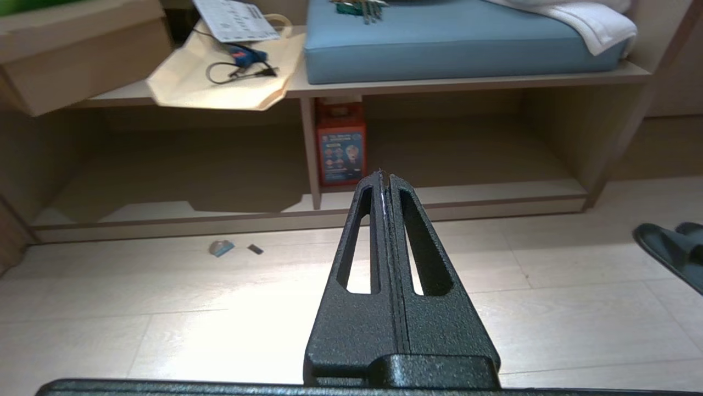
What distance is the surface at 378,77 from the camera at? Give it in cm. 78.6 centimeters
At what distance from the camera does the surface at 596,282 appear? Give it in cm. 88.4 centimeters
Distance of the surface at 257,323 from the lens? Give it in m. 0.816 meters
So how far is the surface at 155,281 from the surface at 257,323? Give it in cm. 30.8 centimeters
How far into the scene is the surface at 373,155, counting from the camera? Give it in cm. 117.5 centimeters
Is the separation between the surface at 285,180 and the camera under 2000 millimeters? yes
